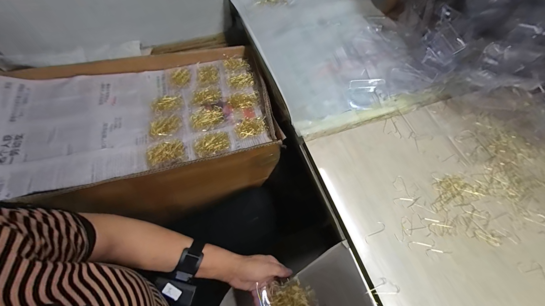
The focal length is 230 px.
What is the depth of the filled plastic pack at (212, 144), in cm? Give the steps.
Endpoints: (193, 148), (229, 139)
Actual size ~ 7.4 cm
Size in the image = sqrt((229 - 193)**2 + (148 - 139)**2) = 37 px
Distance from the camera = focal length * actual size / size in the image = 230 * 7.4 / 37 = 46.0 cm
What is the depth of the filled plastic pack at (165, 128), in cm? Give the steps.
Endpoints: (149, 129), (182, 123)
Actual size ~ 6.9 cm
Size in the image = sqrt((182 - 149)**2 + (129 - 123)**2) = 34 px
Distance from the camera = focal length * actual size / size in the image = 230 * 6.9 / 34 = 46.7 cm
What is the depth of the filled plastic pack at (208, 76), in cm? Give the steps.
Endpoints: (197, 75), (219, 75)
Actual size ~ 5.4 cm
Size in the image = 219 - 197 = 22 px
Distance from the camera = focal length * actual size / size in the image = 230 * 5.4 / 22 = 56.5 cm
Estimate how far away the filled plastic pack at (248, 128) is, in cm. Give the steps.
Endpoints: (234, 130), (265, 124)
Actual size ~ 6.7 cm
Size in the image = sqrt((265 - 234)**2 + (130 - 124)**2) = 32 px
Distance from the camera = focal length * actual size / size in the image = 230 * 6.7 / 32 = 48.2 cm
